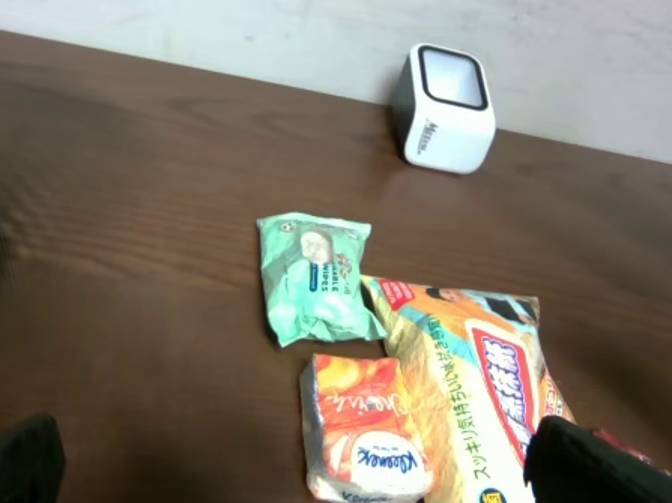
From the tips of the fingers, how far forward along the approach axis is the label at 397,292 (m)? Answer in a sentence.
The forward distance from the fingertips along the tool axis to the label at 397,292 is 0.205 metres.
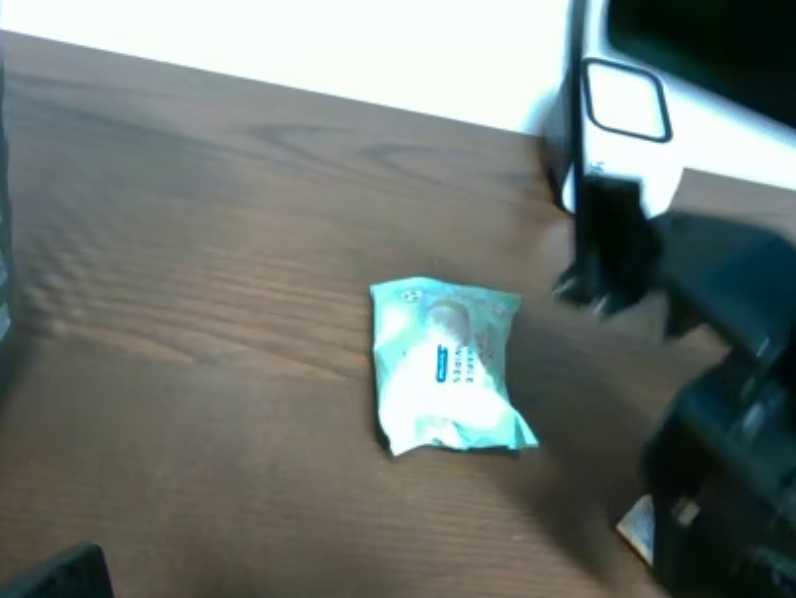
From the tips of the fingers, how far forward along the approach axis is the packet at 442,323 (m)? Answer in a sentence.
The forward distance from the fingertips along the tool axis to the packet at 442,323 is 0.221 metres.
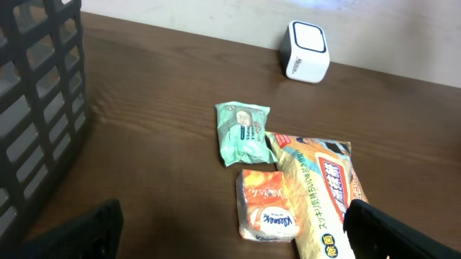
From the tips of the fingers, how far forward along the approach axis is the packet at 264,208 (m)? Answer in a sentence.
The forward distance from the fingertips along the tool axis to the packet at 264,208 is 0.105 metres.
